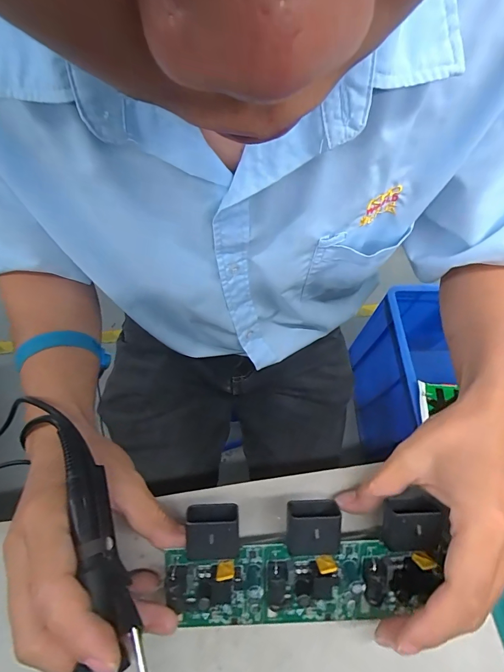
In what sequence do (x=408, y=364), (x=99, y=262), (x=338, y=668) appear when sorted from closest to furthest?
(x=338, y=668)
(x=99, y=262)
(x=408, y=364)

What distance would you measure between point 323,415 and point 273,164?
37.5cm

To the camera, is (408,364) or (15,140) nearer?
(15,140)

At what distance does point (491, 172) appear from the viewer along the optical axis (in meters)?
0.253

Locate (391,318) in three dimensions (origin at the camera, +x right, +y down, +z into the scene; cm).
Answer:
(31.5, -4.0, 79.0)

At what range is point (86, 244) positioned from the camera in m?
0.311

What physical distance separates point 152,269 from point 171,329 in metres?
0.106

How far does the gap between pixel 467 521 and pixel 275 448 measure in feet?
1.045

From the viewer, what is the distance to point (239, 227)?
11.41 inches

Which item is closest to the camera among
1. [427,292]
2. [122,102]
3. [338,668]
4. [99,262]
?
[122,102]

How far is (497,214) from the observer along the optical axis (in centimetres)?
28.4

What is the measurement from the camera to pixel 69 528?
18.8 centimetres

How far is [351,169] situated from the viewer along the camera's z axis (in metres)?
0.244

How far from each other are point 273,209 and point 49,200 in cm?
17.3

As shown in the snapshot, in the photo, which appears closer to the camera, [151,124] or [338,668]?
[151,124]

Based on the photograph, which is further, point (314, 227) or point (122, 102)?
point (314, 227)

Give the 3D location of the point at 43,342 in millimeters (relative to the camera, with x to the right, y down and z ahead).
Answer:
(-183, 6, 308)

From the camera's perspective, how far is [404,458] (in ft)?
0.777

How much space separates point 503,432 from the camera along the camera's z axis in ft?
0.740

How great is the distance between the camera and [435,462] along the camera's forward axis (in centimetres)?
22.3

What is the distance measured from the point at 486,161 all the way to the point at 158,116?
0.225 meters

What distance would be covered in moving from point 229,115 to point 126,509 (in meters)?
0.232

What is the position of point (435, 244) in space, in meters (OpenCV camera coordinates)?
(0.175, -0.088, 0.335)
